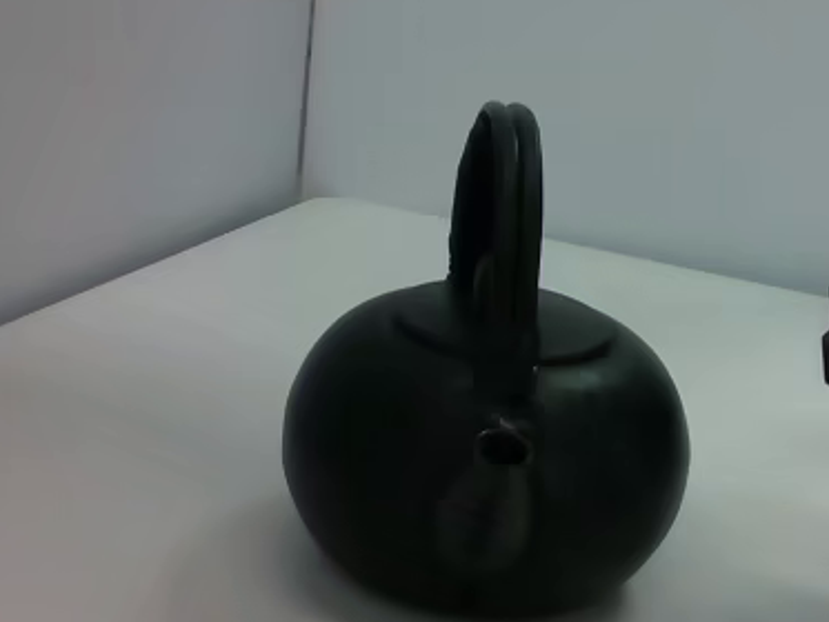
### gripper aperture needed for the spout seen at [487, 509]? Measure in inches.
0.9 in

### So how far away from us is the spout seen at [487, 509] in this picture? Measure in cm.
Maybe 38.5 cm.

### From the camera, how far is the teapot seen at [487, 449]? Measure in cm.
I'd estimate 38.3 cm.

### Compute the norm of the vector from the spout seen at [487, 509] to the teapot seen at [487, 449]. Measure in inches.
Looks like 0.7 in.

